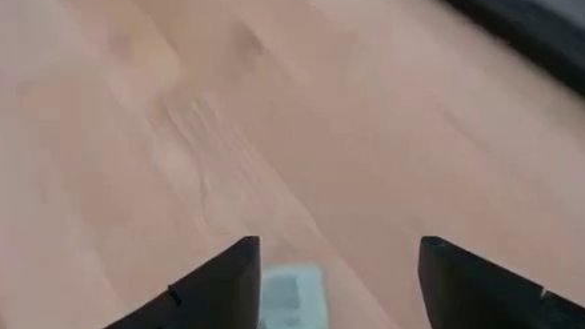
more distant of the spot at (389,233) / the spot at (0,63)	the spot at (0,63)
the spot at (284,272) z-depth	18.4 centimetres
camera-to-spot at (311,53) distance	25.6 centimetres
